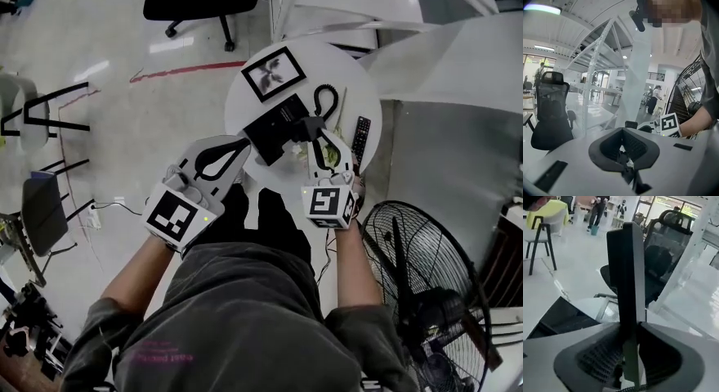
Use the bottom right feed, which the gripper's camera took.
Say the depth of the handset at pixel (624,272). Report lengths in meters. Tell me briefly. Roughly 0.09 m.
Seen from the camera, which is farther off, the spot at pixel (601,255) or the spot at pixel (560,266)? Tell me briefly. The spot at pixel (601,255), I'd say.
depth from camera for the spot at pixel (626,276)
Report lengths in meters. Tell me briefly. Looks like 0.09 m.
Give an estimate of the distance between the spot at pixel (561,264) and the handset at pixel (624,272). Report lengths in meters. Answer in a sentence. I get 1.86 m.
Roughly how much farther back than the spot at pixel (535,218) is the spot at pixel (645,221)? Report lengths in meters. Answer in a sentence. The gap is 2.61 m.
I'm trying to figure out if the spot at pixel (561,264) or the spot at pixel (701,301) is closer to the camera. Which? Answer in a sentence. The spot at pixel (701,301) is closer.
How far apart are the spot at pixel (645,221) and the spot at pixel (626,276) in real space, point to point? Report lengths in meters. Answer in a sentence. I get 4.73 m.
